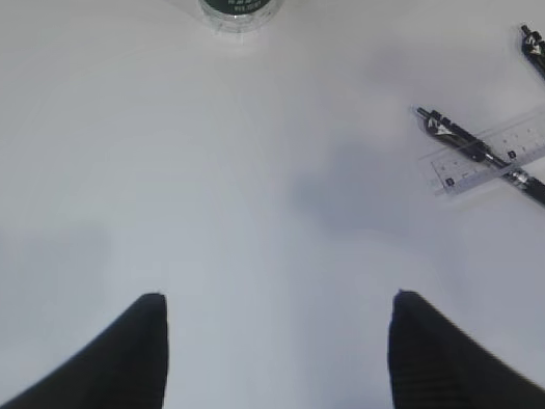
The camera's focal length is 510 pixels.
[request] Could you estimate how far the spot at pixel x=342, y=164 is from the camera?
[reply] 36.8 centimetres.
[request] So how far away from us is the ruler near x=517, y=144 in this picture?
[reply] 37.5 centimetres.
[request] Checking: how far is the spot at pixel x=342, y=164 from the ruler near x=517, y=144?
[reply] 12.9 centimetres.
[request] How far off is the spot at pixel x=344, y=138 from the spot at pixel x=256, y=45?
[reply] 9.8 centimetres.
